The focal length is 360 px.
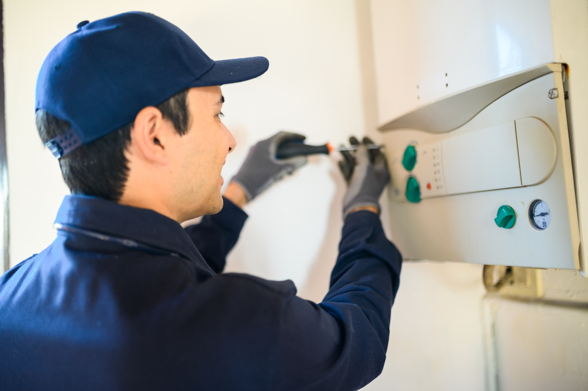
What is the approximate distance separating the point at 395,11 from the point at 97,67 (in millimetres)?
712

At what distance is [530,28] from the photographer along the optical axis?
600 millimetres

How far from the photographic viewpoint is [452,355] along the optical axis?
106 centimetres

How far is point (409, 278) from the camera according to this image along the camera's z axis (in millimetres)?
1052

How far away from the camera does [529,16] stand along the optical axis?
60 centimetres

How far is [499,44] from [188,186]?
606 mm

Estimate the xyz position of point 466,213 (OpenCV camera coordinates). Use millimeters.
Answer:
(378, 39, 777)

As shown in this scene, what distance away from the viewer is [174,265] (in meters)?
0.48

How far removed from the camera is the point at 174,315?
43cm

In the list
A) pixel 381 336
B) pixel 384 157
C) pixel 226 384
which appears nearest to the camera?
pixel 226 384

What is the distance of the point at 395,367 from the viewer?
1017mm

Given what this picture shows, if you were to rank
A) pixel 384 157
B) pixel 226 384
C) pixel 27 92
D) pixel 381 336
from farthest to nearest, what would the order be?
1. pixel 384 157
2. pixel 27 92
3. pixel 381 336
4. pixel 226 384

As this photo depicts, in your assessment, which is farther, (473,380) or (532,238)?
(473,380)

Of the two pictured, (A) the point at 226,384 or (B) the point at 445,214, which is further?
(B) the point at 445,214

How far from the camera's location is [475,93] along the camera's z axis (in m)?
0.70

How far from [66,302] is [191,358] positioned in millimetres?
178

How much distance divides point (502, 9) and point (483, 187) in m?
0.33

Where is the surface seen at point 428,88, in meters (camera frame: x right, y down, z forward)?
(0.30, -0.24, 0.79)

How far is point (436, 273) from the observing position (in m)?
1.07

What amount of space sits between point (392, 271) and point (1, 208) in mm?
896

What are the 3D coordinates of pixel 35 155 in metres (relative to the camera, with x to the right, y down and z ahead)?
(-0.61, -0.09, 0.84)

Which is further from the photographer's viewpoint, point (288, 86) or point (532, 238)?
point (288, 86)

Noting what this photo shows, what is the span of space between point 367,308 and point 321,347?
0.52 feet
